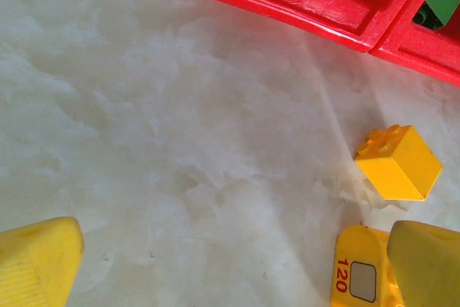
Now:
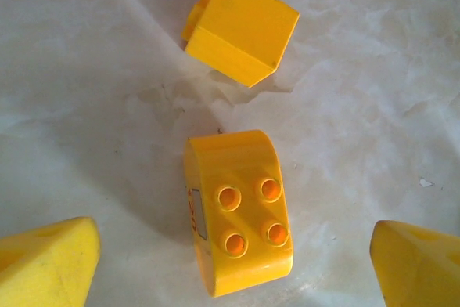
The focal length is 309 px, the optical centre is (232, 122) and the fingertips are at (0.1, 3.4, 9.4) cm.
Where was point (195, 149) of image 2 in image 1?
[377, 236]
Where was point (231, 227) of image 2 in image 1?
[395, 299]
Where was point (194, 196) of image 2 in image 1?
[355, 267]
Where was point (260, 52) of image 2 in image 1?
[418, 185]
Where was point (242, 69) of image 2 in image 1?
[395, 188]
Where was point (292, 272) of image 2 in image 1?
out of view
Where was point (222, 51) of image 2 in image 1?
[391, 174]
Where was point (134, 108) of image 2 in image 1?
[318, 188]
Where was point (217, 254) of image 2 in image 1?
out of view
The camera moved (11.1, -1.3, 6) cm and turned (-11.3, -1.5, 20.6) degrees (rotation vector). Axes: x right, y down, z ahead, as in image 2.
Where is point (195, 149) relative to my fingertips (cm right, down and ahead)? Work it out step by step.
Same point in image 1: (377, 236)
Lens distortion: small
Corrected for the turn = (377, 236) rotated by (11.3, 1.5, -20.6) degrees = (401, 116)
Parallax in x = 401 − 195 = 206 px
Pixels from centre = 401 − 232 = 169 px
Depth = (focal length × move right − pixels from centre × move ahead) ÷ parallax = (309 × 11.1 − 169 × 6) ÷ 206 = (3429.9 − 1014) ÷ 206 = 2415.9 ÷ 206 = 11.7 cm
Right of the camera = (x − centre x) × depth ÷ focal length = (195 − 232) × 11.7 ÷ 309 = -1.4 cm
Down from the camera = (y − centre y) × depth ÷ focal length = (149 − 122) × 11.7 ÷ 309 = 1.0 cm
Offset = (right, down, depth) − fingertips = (-1.4, 1.0, 11.7) − (0.1, 3.4, 9.4) = (-1.5, -2.4, 2.3) cm
Between the fingers? no
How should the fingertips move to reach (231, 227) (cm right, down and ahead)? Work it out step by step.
Same point in image 1: (395, 299)
Lens distortion: small
Corrected for the turn = (395, 299) rotated by (11.3, 1.5, -20.6) degrees = (433, 165)
Parallax in x = 433 − 231 = 202 px
Pixels from centre = 433 − 232 = 201 px
Depth = (focal length × move right − pixels from centre × move ahead) ÷ parallax = (309 × 11.1 − 201 × 6) ÷ 202 = (3429.9 − 1206) ÷ 202 = 2223.9 ÷ 202 = 11.0 cm
Right of the camera = (x − centre x) × depth ÷ focal length = (231 − 232) × 11.0 ÷ 309 = 0.0 cm
Down from the camera = (y − centre y) × depth ÷ focal length = (227 − 122) × 11.0 ÷ 309 = 3.7 cm
Offset = (right, down, depth) − fingertips = (0.0, 3.7, 11.0) − (0.1, 3.4, 9.4) = (-0.1, 0.3, 1.6) cm
Between the fingers? maybe
